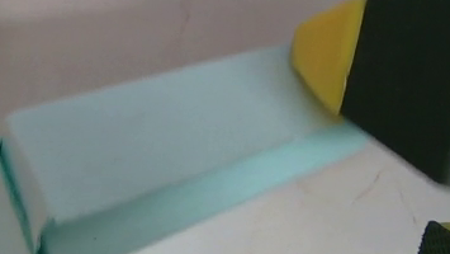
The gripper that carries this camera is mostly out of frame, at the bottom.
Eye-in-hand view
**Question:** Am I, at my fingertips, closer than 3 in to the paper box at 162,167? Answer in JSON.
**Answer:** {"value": true}

